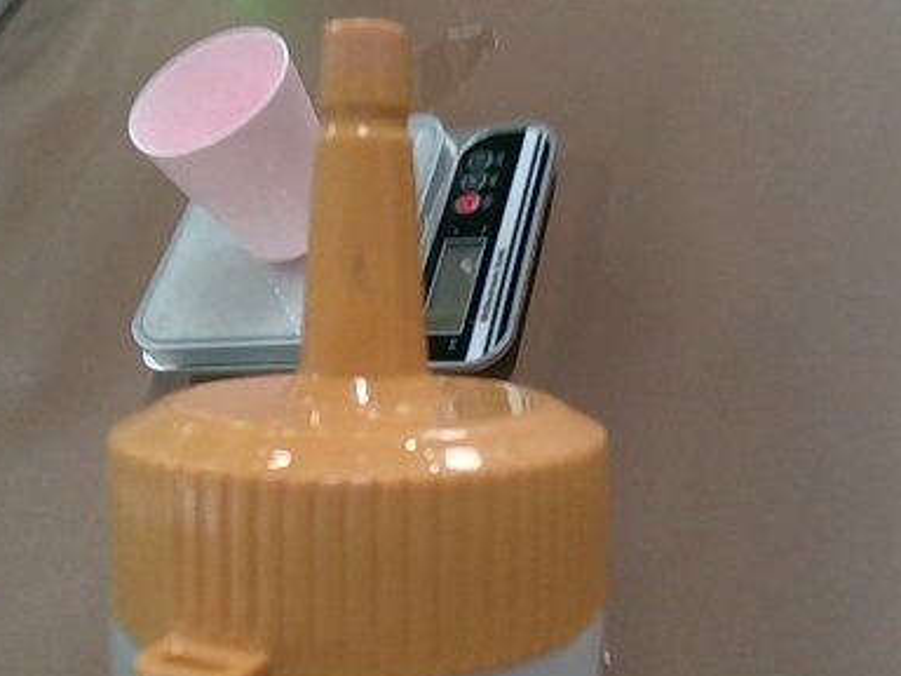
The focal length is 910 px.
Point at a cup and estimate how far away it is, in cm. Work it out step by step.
Location: (224, 120)
Opposite edges: (194, 200), (303, 87)
Apparent span = √((303 − 194)² + (200 − 87)²) = 157 px
Physical span ≈ 6.7 cm
Distance from the camera = focal length × physical span / apparent span = 910 × 6.7 / 157 = 38.8 cm
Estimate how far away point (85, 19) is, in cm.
75.1
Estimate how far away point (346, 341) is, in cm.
9.3
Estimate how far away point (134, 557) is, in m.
0.084
